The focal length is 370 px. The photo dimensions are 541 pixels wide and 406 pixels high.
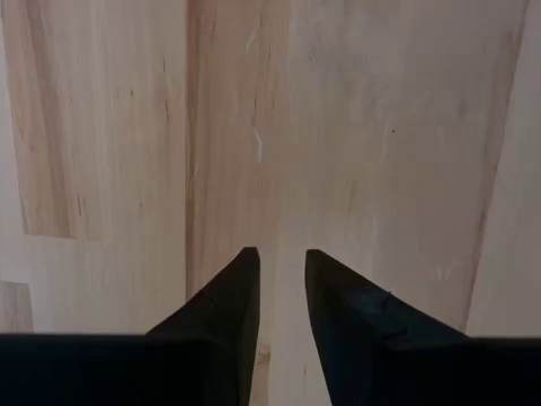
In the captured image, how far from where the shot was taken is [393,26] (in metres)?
0.152

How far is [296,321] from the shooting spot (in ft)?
0.601

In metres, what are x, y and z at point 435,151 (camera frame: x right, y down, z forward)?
(0.071, -0.022, 0.160)

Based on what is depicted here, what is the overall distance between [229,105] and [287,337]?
118 mm

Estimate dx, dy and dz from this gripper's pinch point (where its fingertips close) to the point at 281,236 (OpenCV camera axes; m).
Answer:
(-0.001, -0.004, 0.065)

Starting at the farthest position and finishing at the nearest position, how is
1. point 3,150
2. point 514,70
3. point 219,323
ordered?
point 3,150
point 514,70
point 219,323

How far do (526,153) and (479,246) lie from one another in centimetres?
4.3

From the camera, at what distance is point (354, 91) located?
159mm

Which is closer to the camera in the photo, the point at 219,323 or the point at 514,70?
the point at 219,323

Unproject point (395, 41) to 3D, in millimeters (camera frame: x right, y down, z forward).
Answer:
(51, -67, 153)

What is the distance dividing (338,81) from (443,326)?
119 mm

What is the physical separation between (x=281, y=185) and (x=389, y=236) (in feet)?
0.180

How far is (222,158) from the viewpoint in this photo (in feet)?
0.560

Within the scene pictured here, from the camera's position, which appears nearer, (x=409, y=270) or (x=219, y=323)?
(x=219, y=323)

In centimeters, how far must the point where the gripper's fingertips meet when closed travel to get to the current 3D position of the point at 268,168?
7.0

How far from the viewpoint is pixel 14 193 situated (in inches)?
7.34

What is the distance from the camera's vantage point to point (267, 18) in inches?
6.16

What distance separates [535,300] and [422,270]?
0.052m

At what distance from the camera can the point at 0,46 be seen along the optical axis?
0.562 ft

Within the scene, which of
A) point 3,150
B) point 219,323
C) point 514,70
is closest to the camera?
point 219,323

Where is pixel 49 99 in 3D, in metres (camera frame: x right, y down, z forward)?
(-0.109, -0.051, 0.174)

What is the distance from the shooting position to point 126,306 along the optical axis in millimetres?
192

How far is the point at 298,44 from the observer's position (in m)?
0.157

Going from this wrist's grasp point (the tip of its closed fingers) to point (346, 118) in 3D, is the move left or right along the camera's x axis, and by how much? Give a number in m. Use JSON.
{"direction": "right", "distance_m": 0.027}

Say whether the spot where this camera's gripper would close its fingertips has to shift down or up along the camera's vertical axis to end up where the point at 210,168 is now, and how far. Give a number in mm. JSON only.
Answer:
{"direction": "up", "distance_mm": 36}

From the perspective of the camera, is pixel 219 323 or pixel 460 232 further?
pixel 460 232

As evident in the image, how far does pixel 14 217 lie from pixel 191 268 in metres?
0.101
